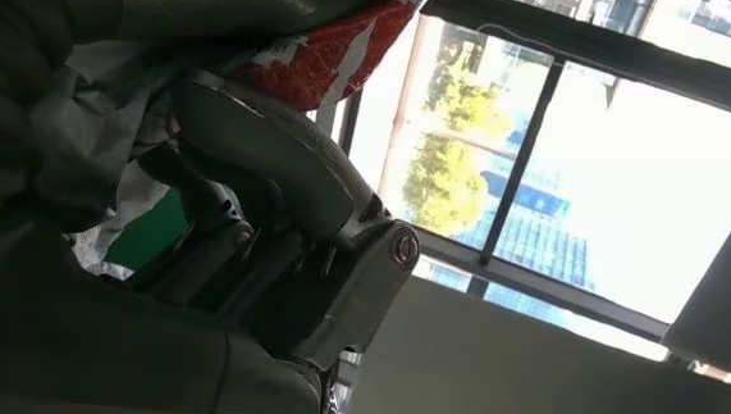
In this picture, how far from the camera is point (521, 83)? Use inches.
Point (521, 83) sits about 70.6 in away.
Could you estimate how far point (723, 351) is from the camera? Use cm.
Estimated at 164.9 cm.
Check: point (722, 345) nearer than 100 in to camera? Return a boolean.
True
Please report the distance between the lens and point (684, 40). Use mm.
Estimated at 1508 mm.
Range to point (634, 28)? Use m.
I'd say 1.559 m.
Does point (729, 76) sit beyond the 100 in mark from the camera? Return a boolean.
False
